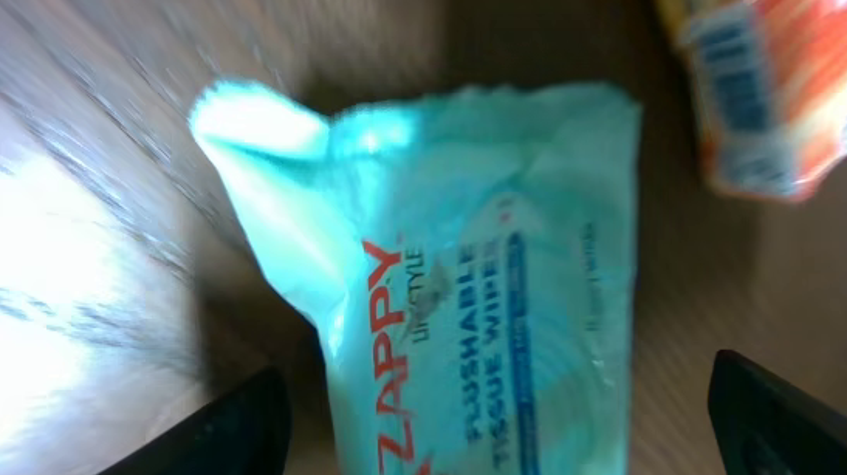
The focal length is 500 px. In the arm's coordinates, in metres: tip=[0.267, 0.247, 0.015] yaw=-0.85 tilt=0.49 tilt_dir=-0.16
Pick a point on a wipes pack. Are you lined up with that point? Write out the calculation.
Wipes pack: pixel (435, 209)
Going straight down, the gripper lands at: (486, 405)
Offset right in the image ≈ -0.011 m
Offset up in the image ≈ 0.038 m
Image right, in the arm's axes = (cos(yaw), sin(yaw)) = (cos(-0.85), sin(-0.85)) = (0.660, -0.751)
Image up, in the arm's axes = (-sin(yaw), cos(yaw)) = (0.751, 0.660)
Move = offset right × image right + offset up × image up = -0.011 × (0.660, -0.751) + 0.038 × (0.751, 0.660) = (0.021, 0.033) m
New position = tip + move = (0.267, 0.247) + (0.021, 0.033) = (0.288, 0.280) m
Distance to move = √(0.021² + 0.033²) = 0.039 m
Lined up (within 0.02 m)? 0.039 ≥ 0.02, so no
